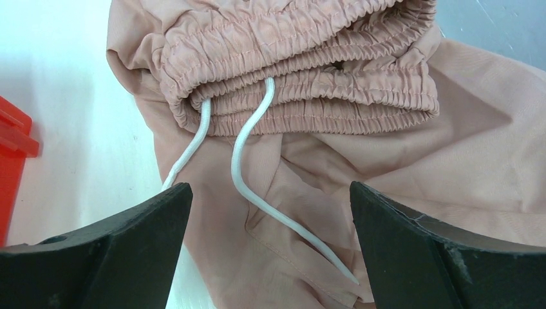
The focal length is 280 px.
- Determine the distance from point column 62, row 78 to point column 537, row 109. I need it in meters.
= 0.302
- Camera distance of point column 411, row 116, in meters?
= 0.168
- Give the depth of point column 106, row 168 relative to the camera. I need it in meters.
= 0.185
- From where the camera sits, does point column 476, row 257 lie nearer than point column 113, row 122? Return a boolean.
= True
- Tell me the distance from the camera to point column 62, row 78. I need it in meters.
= 0.205
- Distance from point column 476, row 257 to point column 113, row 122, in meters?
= 0.213
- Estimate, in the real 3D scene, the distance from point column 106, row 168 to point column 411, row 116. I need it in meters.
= 0.198
